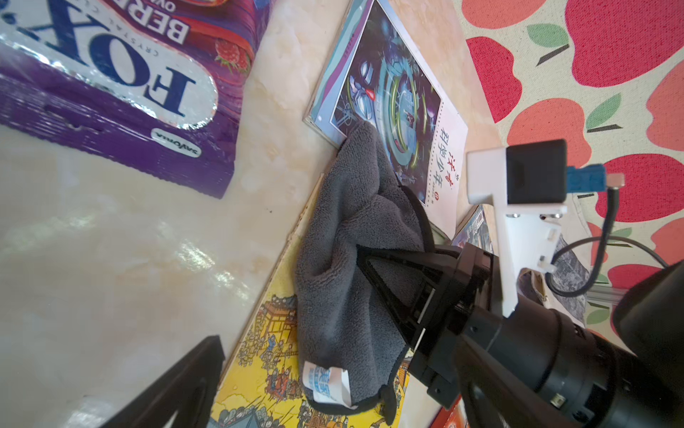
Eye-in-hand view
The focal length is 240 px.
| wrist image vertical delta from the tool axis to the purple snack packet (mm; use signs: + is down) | -90 |
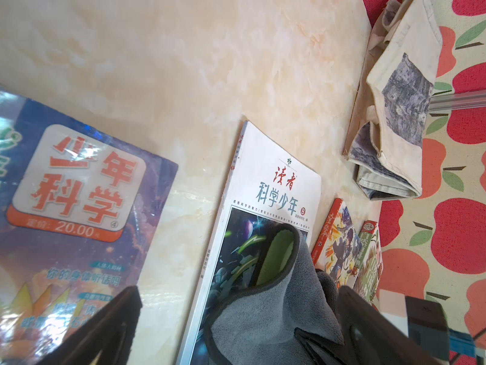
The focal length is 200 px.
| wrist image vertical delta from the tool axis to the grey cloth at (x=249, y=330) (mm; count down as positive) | 136 |
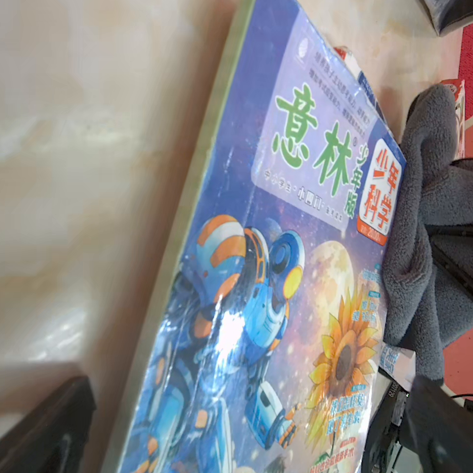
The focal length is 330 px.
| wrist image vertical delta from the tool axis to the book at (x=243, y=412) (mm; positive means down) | 24 |
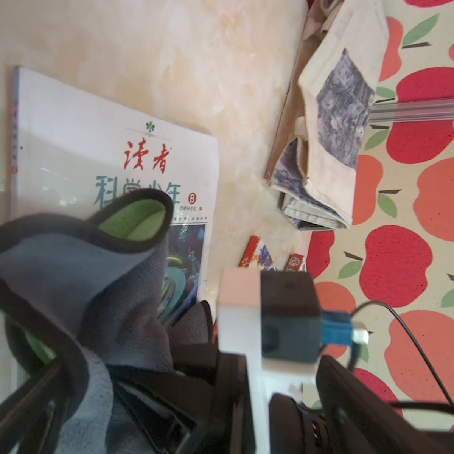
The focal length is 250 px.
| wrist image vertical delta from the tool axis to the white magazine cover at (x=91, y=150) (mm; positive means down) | -51 |
